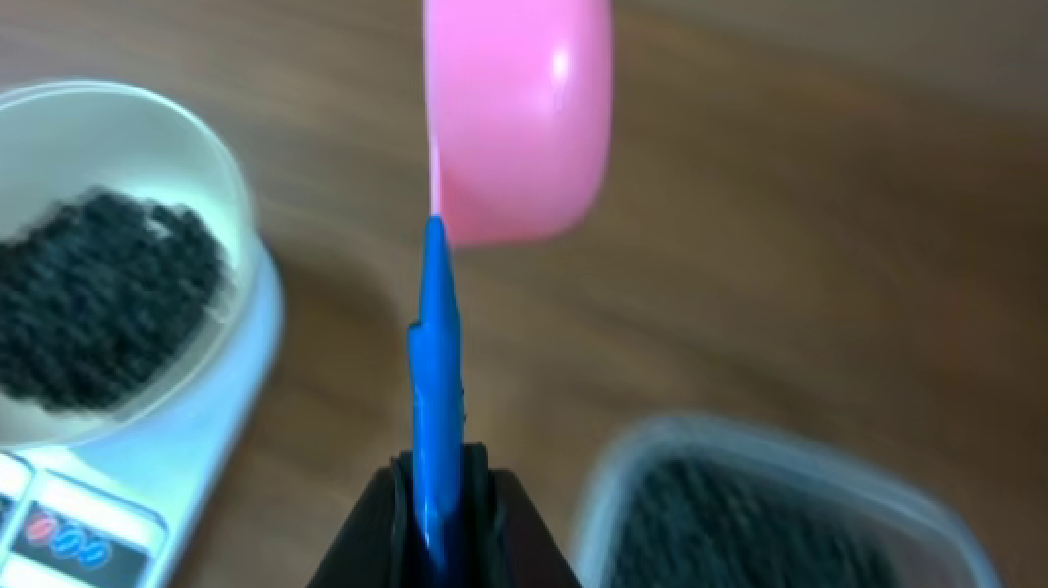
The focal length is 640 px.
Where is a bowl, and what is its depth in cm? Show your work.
Position in the image: (59, 138)
Endpoints: (44, 83), (44, 445)
Size in the image = 445 - 83 = 362 px
Actual size ~ 16.4 cm
Distance from the camera = focal length * actual size / size in the image = 640 * 16.4 / 362 = 29.0 cm
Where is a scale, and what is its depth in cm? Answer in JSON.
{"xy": [48, 529], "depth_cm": 29.7}
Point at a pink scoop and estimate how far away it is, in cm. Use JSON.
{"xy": [520, 18], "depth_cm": 11.7}
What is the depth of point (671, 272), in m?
0.378
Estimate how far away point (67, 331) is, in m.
0.295
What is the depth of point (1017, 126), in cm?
42.6
